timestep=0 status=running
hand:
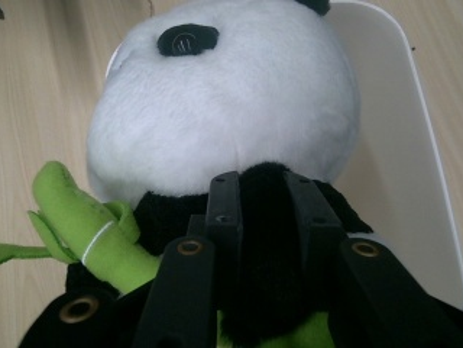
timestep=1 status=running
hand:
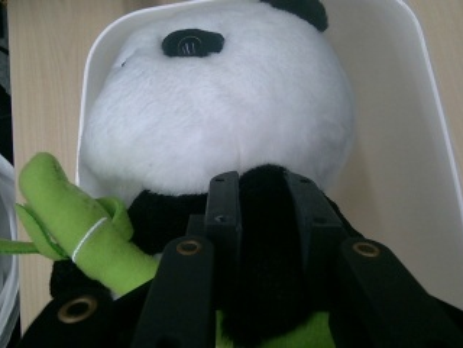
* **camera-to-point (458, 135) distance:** 294 millimetres
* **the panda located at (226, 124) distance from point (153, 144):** 28 millimetres
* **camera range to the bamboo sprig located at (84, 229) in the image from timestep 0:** 93 millimetres
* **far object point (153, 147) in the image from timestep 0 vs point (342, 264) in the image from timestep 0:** point (153, 147) in the image from timestep 0
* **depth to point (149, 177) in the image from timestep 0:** 117 millimetres
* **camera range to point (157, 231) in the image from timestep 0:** 107 millimetres
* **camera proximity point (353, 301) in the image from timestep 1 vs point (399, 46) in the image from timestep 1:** point (353, 301) in the image from timestep 1
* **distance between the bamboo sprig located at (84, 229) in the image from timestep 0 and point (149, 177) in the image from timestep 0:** 32 millimetres
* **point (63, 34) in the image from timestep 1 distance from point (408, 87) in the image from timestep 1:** 372 millimetres
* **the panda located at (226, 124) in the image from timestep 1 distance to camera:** 117 millimetres
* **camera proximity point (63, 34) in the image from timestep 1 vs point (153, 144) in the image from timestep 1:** point (153, 144) in the image from timestep 1
